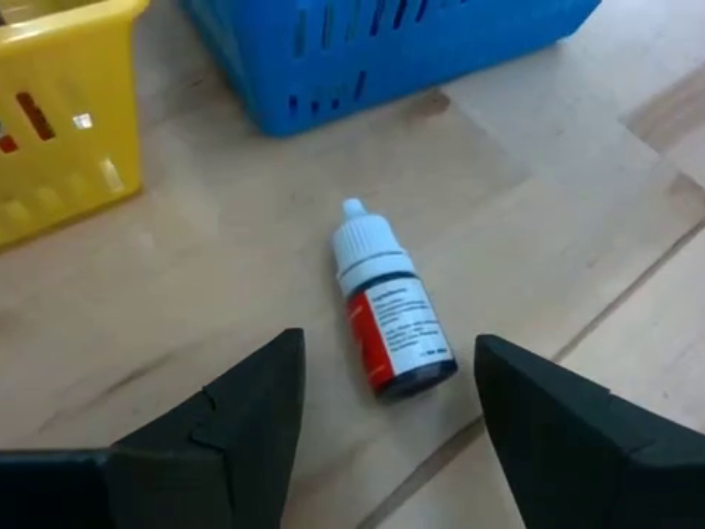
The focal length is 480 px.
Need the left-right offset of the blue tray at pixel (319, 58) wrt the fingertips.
Left 1.7 cm
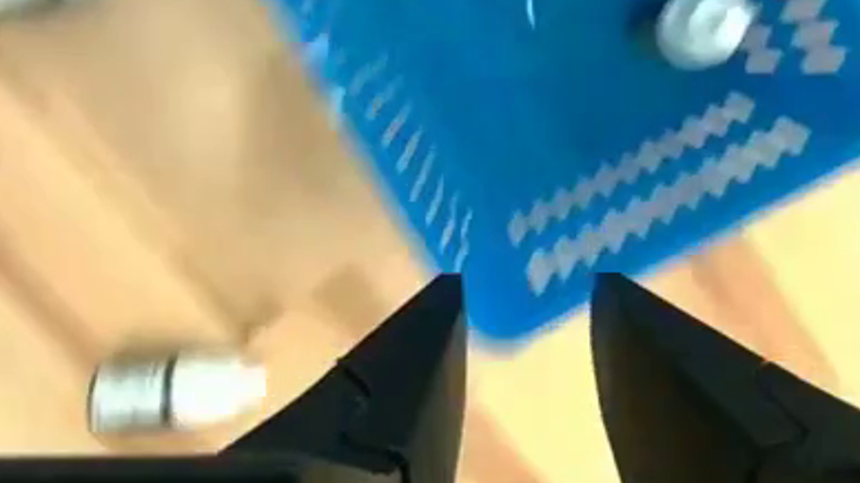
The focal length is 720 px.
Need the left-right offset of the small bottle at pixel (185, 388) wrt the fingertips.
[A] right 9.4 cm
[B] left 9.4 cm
[B]
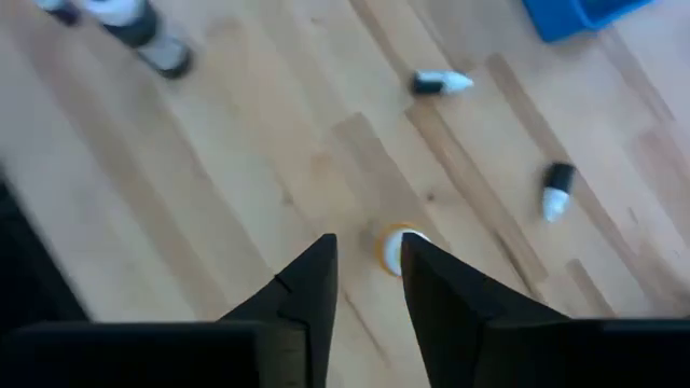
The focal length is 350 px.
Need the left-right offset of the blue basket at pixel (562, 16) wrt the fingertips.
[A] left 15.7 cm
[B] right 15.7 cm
[B]
